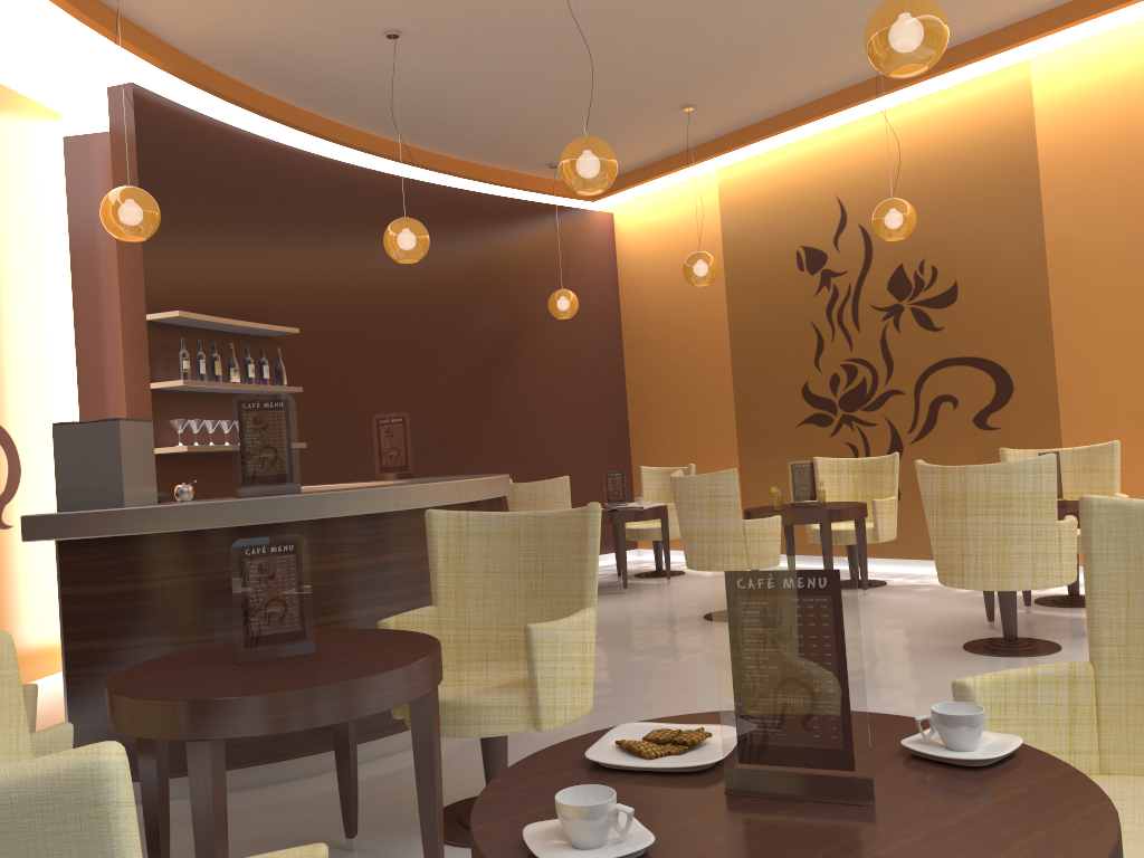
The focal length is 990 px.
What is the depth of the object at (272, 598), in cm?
272.3
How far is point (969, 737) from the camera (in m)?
1.49
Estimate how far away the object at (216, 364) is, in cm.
683.0
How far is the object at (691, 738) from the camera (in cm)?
161.7
